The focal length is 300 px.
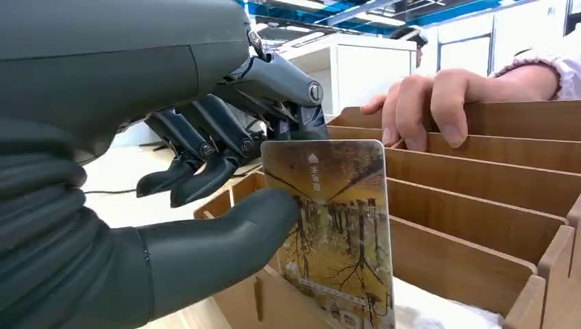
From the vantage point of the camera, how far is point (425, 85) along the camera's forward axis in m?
0.19

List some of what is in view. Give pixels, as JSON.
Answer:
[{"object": "glossy printed card", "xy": [336, 227]}, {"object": "plain raw-wood slotted box", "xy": [479, 199]}]

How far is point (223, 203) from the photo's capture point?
26.0 centimetres
